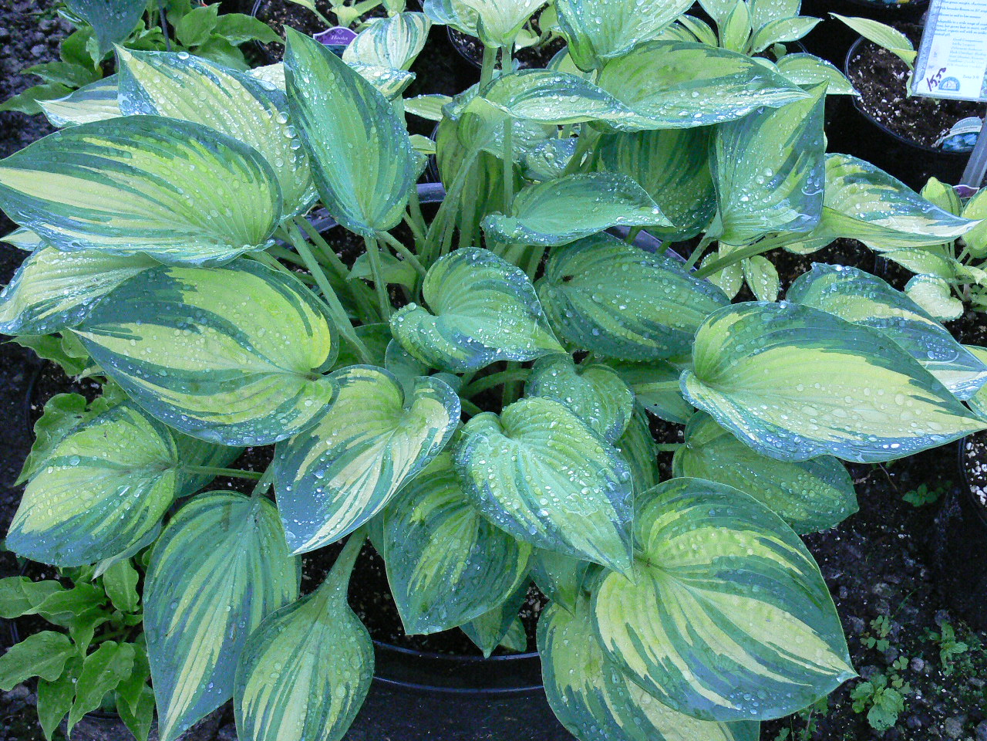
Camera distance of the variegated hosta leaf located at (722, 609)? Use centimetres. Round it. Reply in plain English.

In camera coordinates, the variegated hosta leaf located at (722, 609) has a depth of 66 centimetres.

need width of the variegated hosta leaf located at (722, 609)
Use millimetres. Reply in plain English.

The variegated hosta leaf located at (722, 609) measures 137 millimetres across.

